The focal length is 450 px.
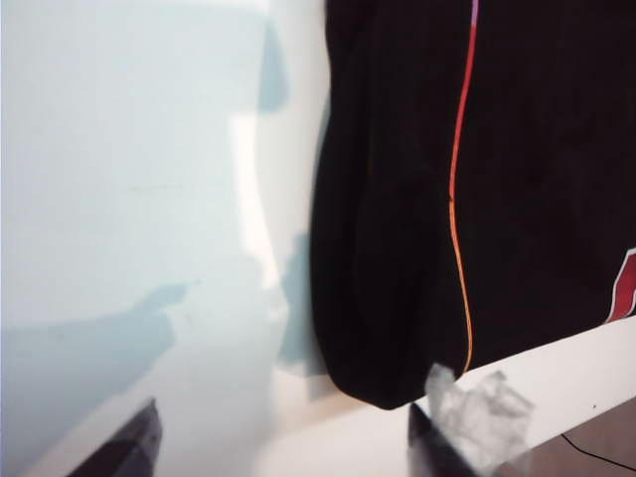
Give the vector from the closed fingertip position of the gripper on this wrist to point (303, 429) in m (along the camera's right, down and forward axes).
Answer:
(0.000, 0.037, 0.084)

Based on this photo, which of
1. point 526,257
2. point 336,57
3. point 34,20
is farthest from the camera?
point 526,257

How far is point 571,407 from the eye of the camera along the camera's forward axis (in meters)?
0.272

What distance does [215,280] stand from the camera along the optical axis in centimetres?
15.2

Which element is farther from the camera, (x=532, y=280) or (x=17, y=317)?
(x=532, y=280)

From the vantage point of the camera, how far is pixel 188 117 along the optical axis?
0.456ft

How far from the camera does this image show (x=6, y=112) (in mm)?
117

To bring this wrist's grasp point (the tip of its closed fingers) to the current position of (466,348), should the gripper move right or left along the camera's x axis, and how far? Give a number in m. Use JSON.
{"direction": "right", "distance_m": 0.074}

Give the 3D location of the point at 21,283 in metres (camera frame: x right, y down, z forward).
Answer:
(-0.084, 0.012, 0.125)

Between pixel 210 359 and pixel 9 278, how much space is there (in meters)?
0.064

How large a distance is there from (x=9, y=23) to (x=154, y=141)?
0.045 meters

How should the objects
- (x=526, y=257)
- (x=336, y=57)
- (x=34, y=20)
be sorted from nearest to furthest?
(x=34, y=20), (x=336, y=57), (x=526, y=257)

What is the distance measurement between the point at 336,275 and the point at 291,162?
0.045 metres

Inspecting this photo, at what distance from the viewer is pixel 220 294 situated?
153 millimetres

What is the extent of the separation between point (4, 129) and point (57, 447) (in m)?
0.093

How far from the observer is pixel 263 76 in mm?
148

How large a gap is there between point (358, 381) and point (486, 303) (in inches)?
3.09

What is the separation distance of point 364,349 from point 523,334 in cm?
10.5

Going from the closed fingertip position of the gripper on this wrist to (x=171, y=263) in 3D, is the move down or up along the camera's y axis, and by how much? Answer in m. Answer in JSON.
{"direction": "up", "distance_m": 0.030}

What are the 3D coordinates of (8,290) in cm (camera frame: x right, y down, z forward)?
(-8.7, 1.4, 12.4)

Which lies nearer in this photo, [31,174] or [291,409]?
[31,174]

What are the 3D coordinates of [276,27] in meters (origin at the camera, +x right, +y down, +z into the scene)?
(-0.016, -0.069, 0.147)

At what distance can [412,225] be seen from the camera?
0.164 metres

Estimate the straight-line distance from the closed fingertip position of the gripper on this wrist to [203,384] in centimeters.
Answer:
7.0

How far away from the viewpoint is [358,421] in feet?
0.631

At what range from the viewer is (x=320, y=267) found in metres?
0.168

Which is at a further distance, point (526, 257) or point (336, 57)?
point (526, 257)
